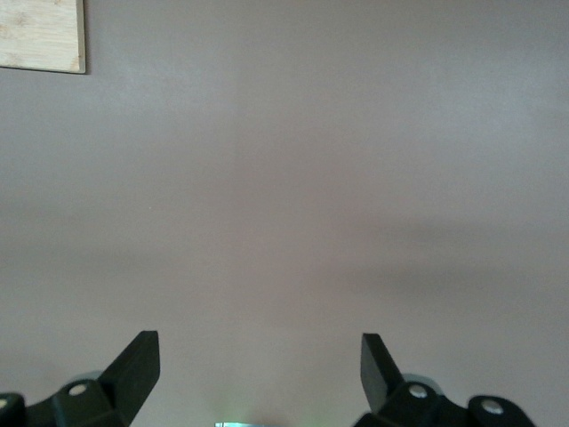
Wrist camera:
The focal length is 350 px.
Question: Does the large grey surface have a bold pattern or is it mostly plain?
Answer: It is mostly plain, with soft shading and faint, blurry darker patches.

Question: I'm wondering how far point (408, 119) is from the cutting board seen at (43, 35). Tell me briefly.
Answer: Best guess: 56.3 centimetres.

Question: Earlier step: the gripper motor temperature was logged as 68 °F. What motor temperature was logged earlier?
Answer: 68 °F

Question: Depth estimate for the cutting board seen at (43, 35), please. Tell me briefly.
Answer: Estimated at 50.4 centimetres.

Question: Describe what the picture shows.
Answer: Two black gripper fingers reach in over a mostly bare, pale grey surface, with other items only partly in view at the edges.

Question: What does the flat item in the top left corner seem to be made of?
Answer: It seems to be made of light-coloured wood.

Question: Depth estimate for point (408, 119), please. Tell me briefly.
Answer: About 53.6 centimetres.

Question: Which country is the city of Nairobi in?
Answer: Nairobi is in Kenya.

